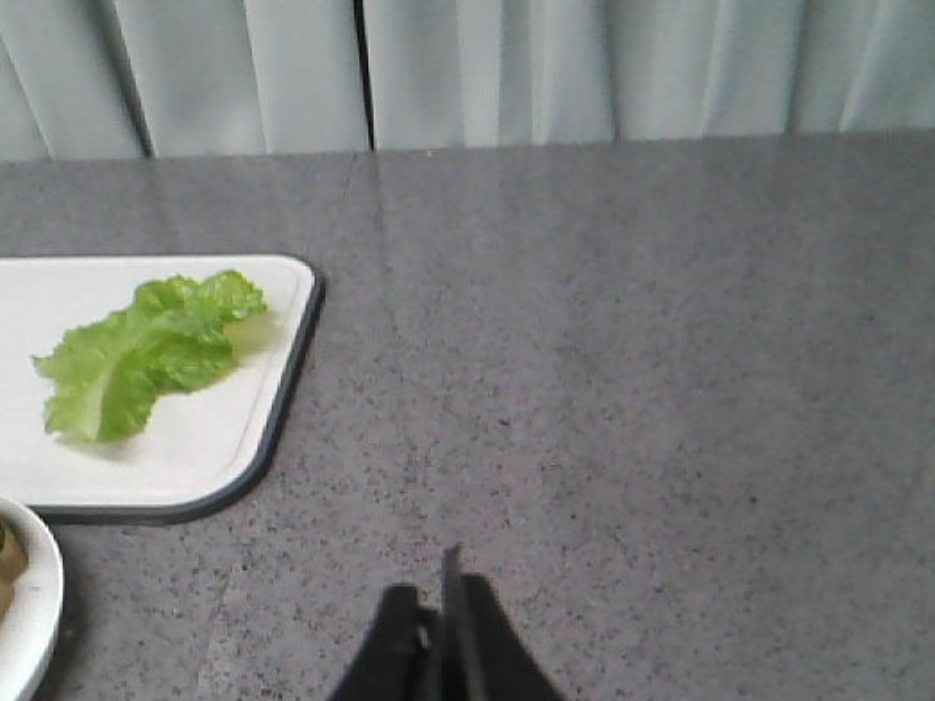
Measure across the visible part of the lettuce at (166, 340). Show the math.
True size ~ 13.7 cm
Edges: (45, 417), (254, 286)
Size in pixels = sqrt((254 - 45)**2 + (417 - 286)**2) = 247 px
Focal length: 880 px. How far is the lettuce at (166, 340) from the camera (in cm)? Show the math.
Depth = focal length * true size / size in pixels = 880 * 13.7 / 247 = 48.8 cm
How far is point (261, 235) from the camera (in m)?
0.634
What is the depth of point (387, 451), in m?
0.447
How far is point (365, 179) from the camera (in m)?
0.694
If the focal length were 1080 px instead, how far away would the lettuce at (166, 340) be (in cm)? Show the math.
Depth = focal length * true size / size in pixels = 1080 * 13.7 / 247 = 59.9 cm
